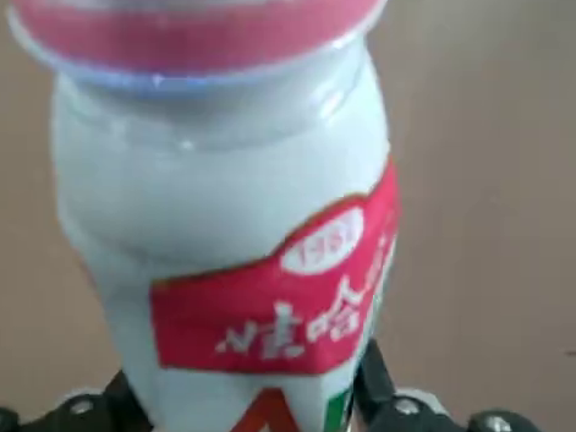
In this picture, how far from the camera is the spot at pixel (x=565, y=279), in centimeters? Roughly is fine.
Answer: 23 centimeters
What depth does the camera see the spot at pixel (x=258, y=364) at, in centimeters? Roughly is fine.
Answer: 8 centimeters
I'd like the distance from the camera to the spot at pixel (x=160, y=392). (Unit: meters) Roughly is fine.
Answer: 0.09 meters
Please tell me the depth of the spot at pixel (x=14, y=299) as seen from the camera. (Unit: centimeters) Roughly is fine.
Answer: 23 centimeters
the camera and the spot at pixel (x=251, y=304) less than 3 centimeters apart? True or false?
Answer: false
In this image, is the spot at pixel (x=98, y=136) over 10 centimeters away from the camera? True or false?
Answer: false
